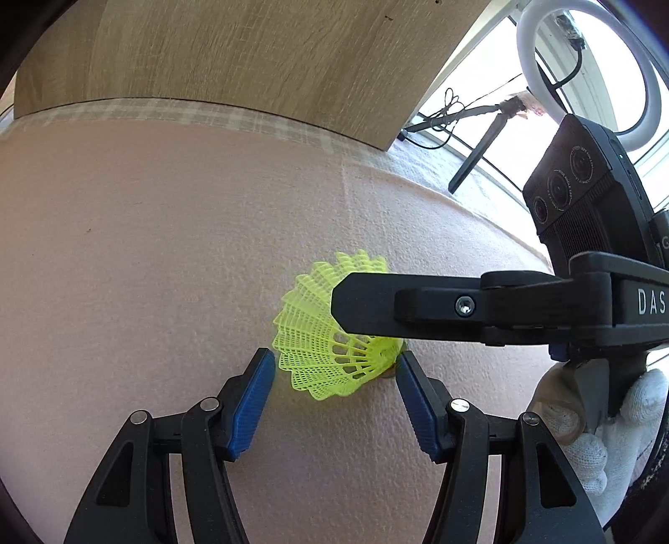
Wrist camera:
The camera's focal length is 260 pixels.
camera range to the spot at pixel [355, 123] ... 248 mm
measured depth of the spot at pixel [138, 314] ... 102 mm
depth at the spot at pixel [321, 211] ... 188 mm
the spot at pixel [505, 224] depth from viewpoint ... 402 mm
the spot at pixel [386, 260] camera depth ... 196 mm
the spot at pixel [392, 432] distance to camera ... 137 mm
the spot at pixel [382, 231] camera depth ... 209 mm
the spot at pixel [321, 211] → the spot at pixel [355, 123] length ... 144 mm
